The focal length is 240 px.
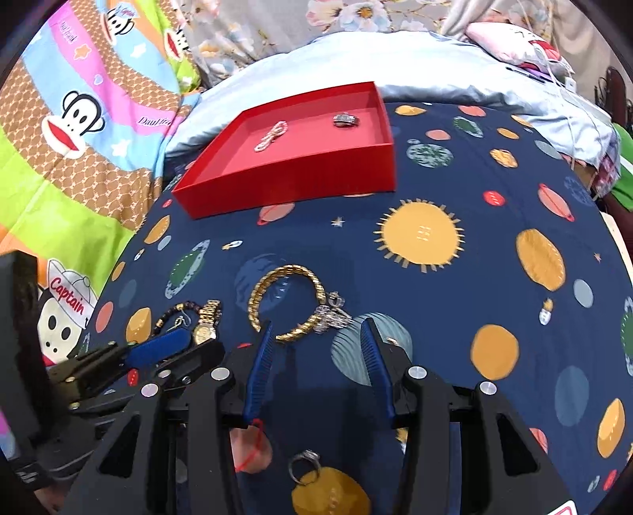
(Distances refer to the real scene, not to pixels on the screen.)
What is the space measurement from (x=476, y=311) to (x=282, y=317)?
0.443ft

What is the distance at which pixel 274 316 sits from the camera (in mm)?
176

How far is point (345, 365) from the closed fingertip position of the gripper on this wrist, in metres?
0.03

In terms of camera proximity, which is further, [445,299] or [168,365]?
[445,299]

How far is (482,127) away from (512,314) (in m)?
0.28

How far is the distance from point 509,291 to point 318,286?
0.458ft

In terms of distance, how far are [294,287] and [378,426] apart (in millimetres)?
115

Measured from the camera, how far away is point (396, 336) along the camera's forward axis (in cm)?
14.3

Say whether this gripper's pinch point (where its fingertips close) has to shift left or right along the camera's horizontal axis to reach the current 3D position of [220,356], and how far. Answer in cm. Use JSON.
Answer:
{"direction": "left", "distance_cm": 6.5}

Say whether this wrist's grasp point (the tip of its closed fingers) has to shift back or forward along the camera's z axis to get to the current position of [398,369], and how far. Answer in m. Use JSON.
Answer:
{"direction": "back", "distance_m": 0.048}

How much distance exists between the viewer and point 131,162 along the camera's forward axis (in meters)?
0.42

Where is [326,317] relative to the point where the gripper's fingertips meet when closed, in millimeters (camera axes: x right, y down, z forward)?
(5, -3, 34)

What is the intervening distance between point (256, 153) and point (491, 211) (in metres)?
0.32

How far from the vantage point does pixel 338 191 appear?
22.0 cm

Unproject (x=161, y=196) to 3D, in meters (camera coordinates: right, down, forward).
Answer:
(-0.293, -0.131, 0.379)

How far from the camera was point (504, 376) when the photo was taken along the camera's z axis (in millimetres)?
105

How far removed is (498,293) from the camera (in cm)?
13.4

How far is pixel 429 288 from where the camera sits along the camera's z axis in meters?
0.15

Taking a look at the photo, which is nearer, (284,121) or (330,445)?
(330,445)

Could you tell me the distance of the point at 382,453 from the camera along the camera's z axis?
0.10 metres

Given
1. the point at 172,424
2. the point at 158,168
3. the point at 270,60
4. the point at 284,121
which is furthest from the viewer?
the point at 270,60

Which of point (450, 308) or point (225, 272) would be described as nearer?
point (450, 308)

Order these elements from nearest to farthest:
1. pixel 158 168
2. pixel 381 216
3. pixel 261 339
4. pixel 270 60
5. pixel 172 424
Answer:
1. pixel 172 424
2. pixel 261 339
3. pixel 381 216
4. pixel 158 168
5. pixel 270 60

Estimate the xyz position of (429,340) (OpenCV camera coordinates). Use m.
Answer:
(0.069, 0.045, 0.135)

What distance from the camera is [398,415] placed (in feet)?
0.20

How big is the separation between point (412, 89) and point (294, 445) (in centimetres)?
49.0

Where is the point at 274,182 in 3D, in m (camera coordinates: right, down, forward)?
(-0.041, -0.079, 0.219)
